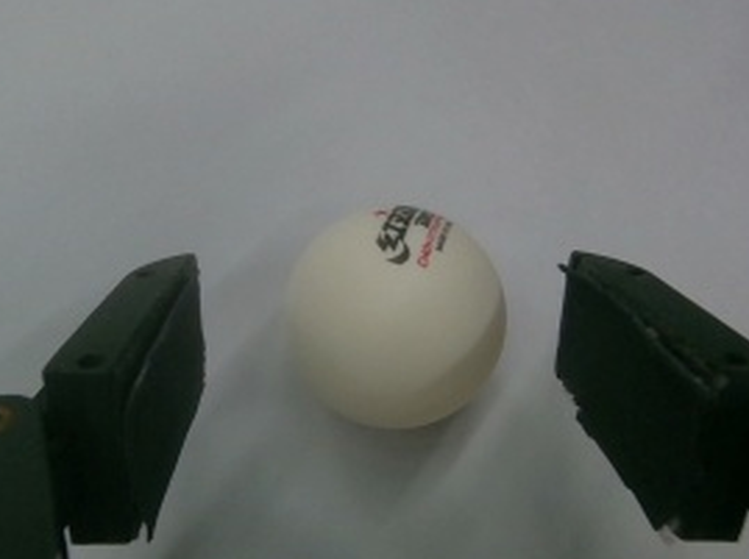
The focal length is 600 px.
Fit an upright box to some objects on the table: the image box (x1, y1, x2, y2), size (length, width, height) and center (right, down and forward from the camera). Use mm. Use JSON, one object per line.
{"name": "white ping pong ball", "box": [287, 206, 507, 428], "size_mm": [35, 30, 39], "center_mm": [2, 11, 108]}

